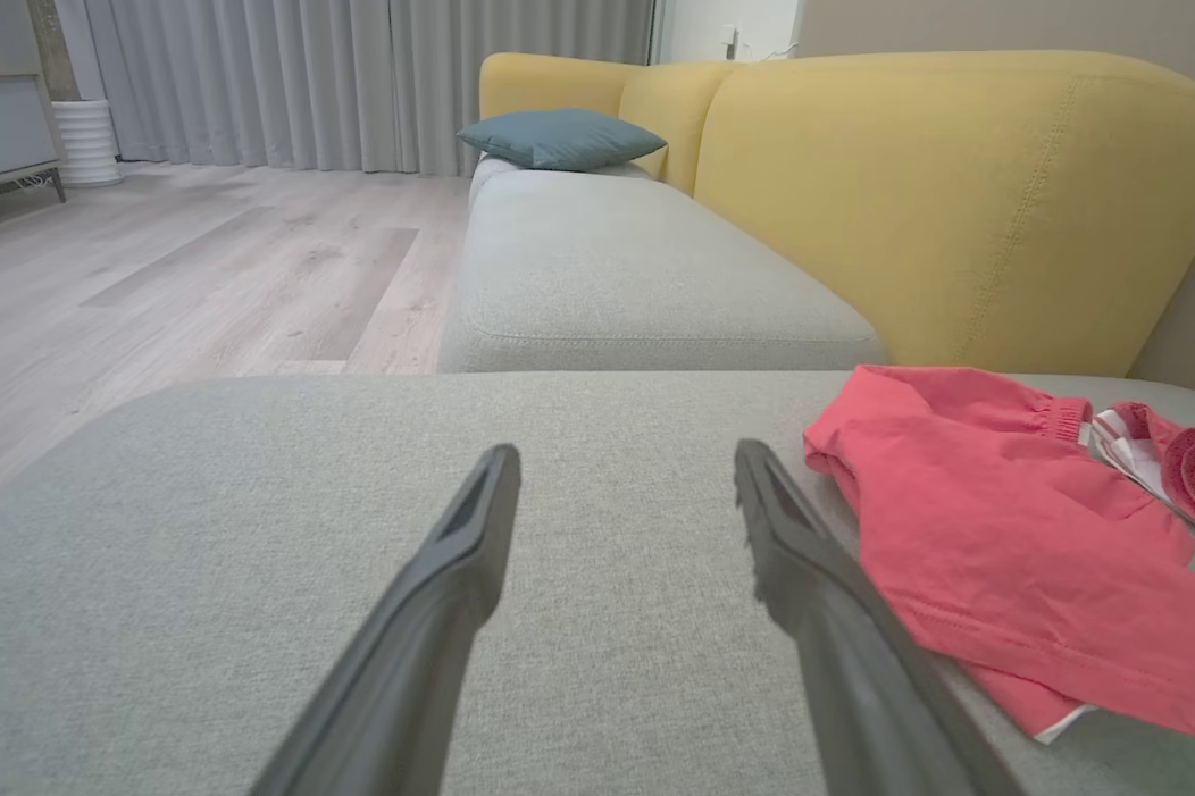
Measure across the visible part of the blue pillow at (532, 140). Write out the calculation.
True span ≈ 63.0 cm
Opposite edges: (462, 140), (663, 140)
Span in pixels = 663 - 462 = 201 px
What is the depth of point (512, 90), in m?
2.51
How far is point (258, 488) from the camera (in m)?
0.30
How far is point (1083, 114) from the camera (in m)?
0.55
